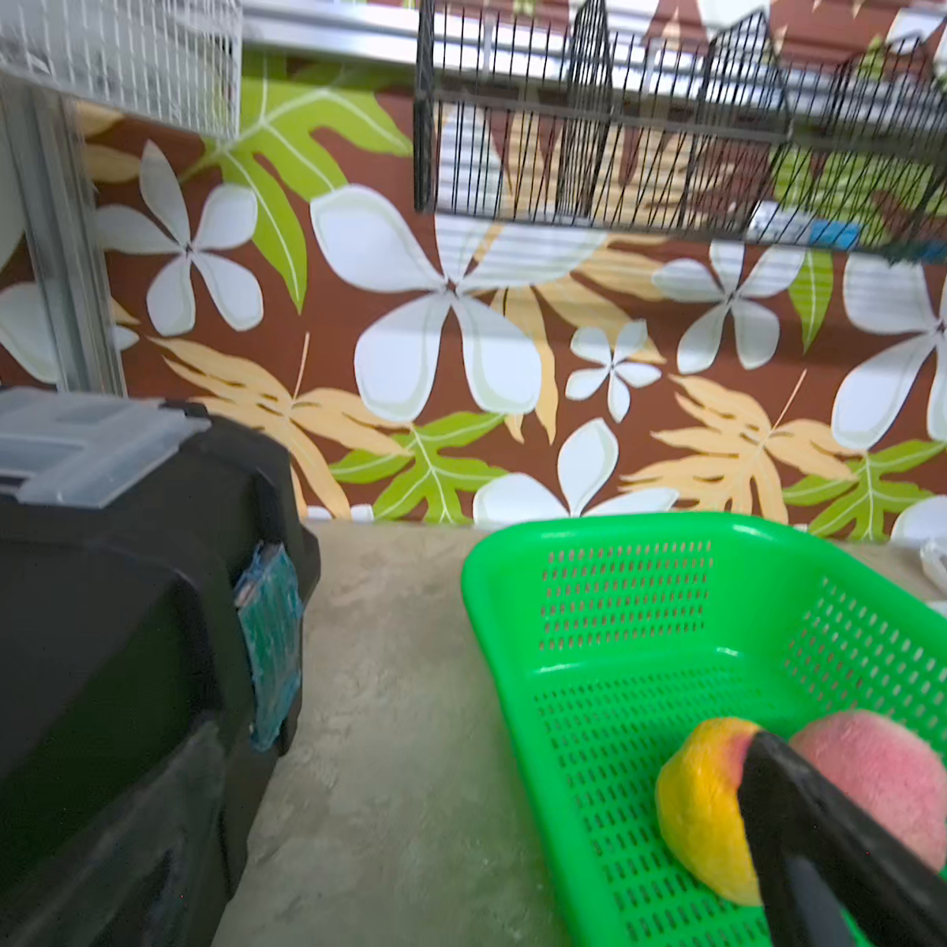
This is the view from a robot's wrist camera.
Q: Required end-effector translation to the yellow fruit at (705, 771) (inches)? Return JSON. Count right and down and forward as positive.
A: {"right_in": 4.0, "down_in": 5.5, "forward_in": 3.8}
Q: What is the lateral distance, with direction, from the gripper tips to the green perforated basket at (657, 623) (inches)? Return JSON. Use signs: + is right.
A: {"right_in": 4.9}
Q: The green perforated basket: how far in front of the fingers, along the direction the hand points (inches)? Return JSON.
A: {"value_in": 9.3}
